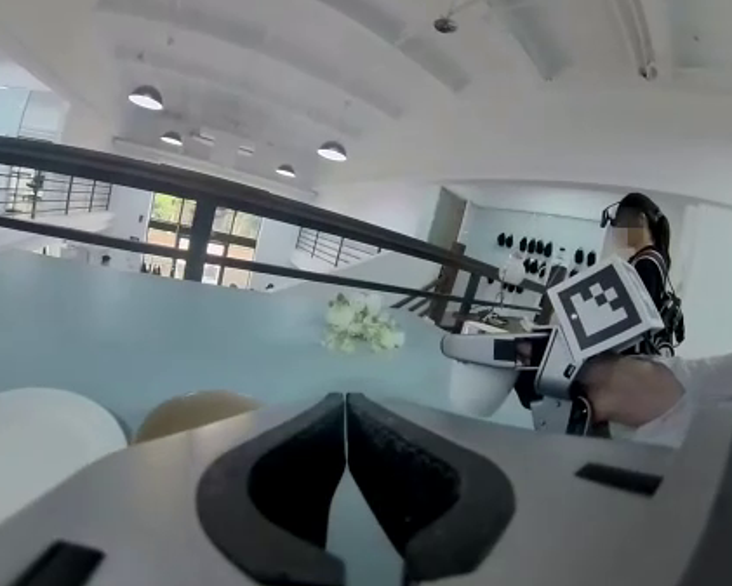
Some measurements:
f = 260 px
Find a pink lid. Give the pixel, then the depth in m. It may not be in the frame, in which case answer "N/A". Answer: N/A
